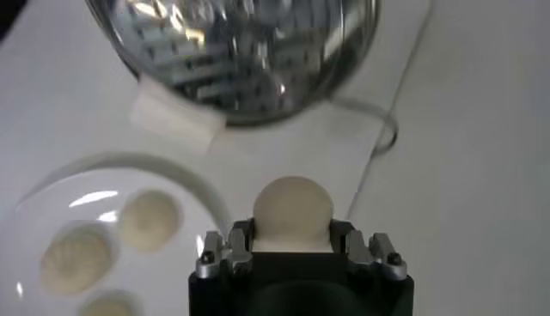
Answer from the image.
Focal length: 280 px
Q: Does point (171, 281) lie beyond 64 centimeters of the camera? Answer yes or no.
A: no
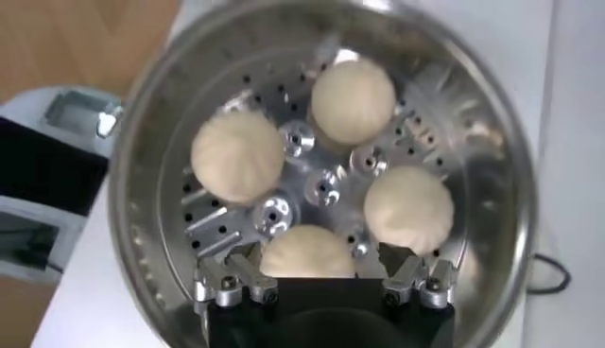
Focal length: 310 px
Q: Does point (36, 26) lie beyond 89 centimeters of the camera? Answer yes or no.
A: yes
